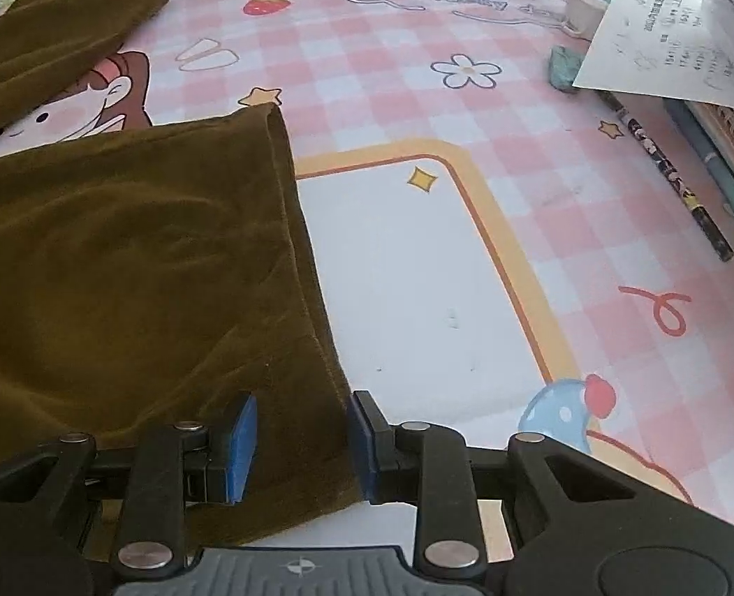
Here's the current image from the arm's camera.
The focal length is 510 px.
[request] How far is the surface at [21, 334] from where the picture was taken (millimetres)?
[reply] It's 154 millimetres away.
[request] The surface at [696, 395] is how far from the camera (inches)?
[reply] It's 7.0 inches away.
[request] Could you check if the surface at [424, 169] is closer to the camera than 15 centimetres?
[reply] Nope
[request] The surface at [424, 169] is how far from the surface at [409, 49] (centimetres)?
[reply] Looks like 11.7 centimetres.
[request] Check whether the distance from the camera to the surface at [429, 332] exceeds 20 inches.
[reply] Nope
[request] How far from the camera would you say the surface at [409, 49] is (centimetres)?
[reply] 31.0 centimetres or so.
